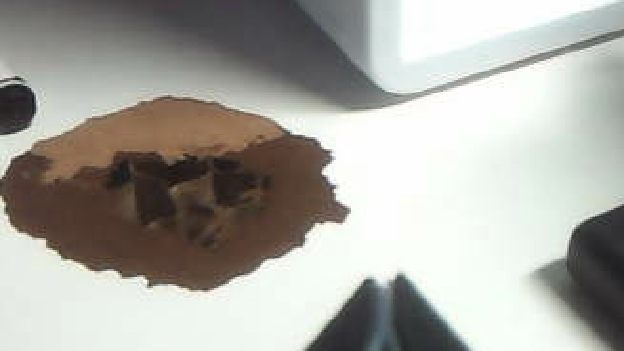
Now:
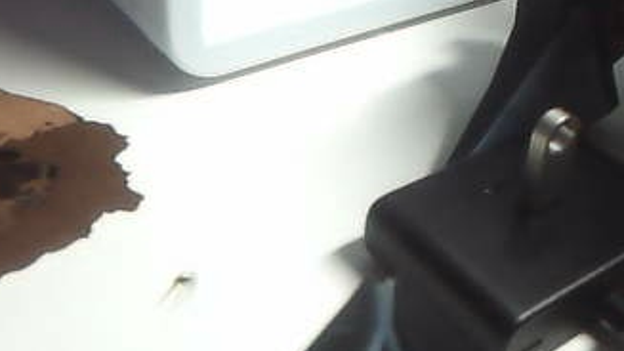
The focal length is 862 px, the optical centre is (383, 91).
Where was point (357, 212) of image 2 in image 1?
[558, 235]
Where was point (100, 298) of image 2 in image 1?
[317, 305]
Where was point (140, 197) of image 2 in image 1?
[347, 210]
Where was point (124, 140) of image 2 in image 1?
[329, 154]
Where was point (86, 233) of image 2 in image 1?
[301, 242]
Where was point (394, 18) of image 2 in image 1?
[584, 36]
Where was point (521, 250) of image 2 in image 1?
out of view
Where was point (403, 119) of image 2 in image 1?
[597, 139]
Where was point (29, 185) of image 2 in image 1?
[247, 195]
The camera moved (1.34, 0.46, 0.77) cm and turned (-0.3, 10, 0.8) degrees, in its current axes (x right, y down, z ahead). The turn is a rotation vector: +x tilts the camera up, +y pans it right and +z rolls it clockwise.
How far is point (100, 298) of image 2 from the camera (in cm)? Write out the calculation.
In image 1: (317, 305)
Lens distortion: small
Without the rotation = (317, 305) rotated by (0.3, -10, -0.8) degrees = (165, 308)
Shift in x = 165 - 100 = 65 px
Pixels from centre = 165 - 383 = -218 px
Depth = (focal length * move right - pixels from centre * move ahead) / shift = (862 * 1.34 - (-218) * 0.77) / 65 = (1155.08 - (-167.86)) / 65 = 1322.94 / 65 = 20.4 cm
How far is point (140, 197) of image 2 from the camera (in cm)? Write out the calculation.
In image 1: (347, 210)
Lens distortion: small
Without the rotation = (347, 210) rotated by (0.3, -10, -0.8) degrees = (195, 210)
Shift in x = 195 - 140 = 55 px
Pixels from centre = 195 - 383 = -188 px
Depth = (focal length * move right - pixels from centre * move ahead) / shift = (862 * 1.34 - (-188) * 0.77) / 55 = (1155.08 - (-144.76)) / 55 = 1299.84 / 55 = 23.6 cm
